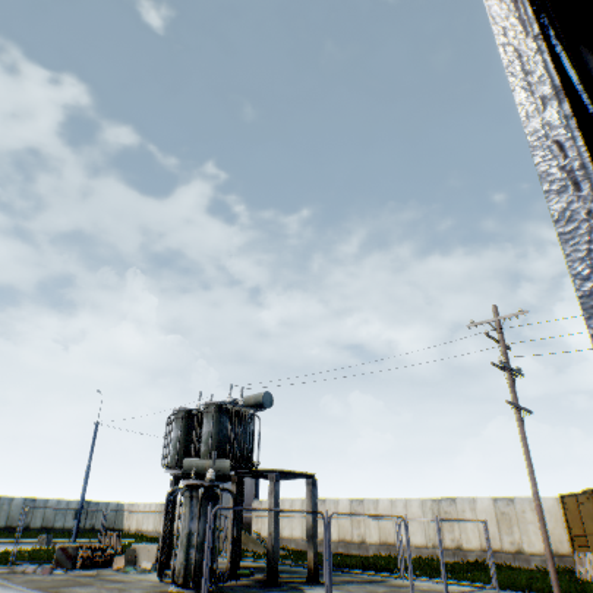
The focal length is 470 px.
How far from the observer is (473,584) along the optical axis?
20040 millimetres

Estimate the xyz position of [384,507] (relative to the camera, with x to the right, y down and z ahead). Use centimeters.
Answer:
(618, 1506, 3585)

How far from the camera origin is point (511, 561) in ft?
97.0

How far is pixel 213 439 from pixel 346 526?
68.9ft

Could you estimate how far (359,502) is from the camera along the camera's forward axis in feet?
122

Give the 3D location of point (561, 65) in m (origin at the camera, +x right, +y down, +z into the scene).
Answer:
(1.90, -1.68, 3.36)

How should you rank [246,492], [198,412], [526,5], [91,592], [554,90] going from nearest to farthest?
[554,90] → [526,5] → [91,592] → [198,412] → [246,492]

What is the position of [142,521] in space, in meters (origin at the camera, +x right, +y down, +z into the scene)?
(-17.81, 25.39, 54.96)

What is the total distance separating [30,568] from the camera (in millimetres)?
19021

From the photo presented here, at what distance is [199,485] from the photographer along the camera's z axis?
49.4ft

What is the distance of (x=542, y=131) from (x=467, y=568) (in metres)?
28.7

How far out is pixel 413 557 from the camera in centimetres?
3037

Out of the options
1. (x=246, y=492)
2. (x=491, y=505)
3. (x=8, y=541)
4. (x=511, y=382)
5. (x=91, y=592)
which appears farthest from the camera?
(x=246, y=492)

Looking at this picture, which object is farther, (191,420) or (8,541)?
(8,541)

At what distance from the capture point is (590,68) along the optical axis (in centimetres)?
927

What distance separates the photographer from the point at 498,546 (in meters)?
30.3

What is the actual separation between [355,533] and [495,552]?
10.3 m

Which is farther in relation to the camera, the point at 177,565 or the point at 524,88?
the point at 177,565

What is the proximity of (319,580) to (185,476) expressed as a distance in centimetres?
636

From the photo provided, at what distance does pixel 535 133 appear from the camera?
238cm

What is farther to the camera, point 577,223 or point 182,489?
point 182,489

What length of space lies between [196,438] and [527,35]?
22.4 metres

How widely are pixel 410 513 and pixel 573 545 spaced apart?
12826mm
